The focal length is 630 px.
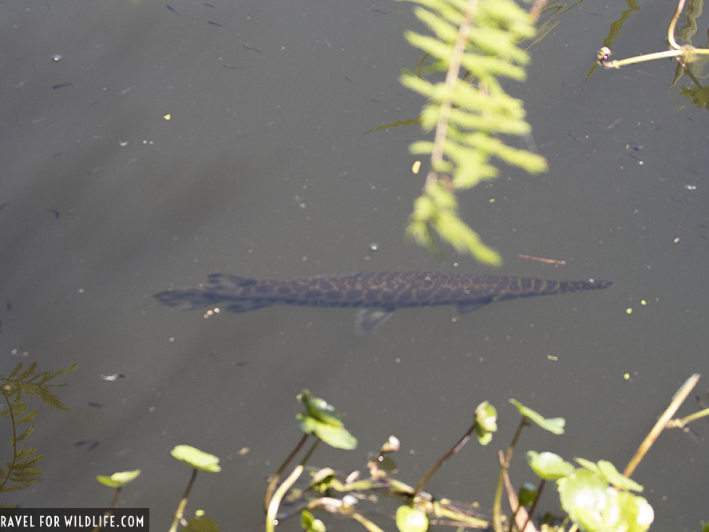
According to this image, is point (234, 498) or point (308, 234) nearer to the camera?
point (234, 498)

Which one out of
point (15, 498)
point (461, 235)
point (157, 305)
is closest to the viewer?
point (461, 235)

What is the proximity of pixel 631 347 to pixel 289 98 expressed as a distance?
2685mm

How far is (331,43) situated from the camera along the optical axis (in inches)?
178

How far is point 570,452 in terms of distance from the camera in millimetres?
3286

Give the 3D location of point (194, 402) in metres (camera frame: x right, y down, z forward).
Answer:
(-0.83, 0.71, 3.30)

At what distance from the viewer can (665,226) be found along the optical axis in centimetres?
388

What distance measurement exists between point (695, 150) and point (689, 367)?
153 cm

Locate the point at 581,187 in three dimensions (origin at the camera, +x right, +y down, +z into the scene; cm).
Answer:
(146, -50, 400)

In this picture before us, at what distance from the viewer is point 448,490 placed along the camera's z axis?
3.12 m

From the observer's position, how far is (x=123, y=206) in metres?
3.87

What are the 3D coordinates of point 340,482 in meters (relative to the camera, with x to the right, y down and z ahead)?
(-0.06, 1.01, 2.95)

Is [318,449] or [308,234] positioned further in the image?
[308,234]

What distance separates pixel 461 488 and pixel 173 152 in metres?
2.67

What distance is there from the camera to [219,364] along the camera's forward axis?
342cm

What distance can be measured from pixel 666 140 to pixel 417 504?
2981 mm

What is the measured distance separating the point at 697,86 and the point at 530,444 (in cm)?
289

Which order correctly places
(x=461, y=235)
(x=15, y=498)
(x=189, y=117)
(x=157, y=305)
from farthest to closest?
(x=189, y=117) > (x=157, y=305) > (x=15, y=498) > (x=461, y=235)

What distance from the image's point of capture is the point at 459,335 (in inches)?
143

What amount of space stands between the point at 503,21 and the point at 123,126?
2571 millimetres

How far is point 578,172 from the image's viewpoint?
4035mm

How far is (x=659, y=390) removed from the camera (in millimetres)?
3433

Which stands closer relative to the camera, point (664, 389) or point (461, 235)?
point (461, 235)
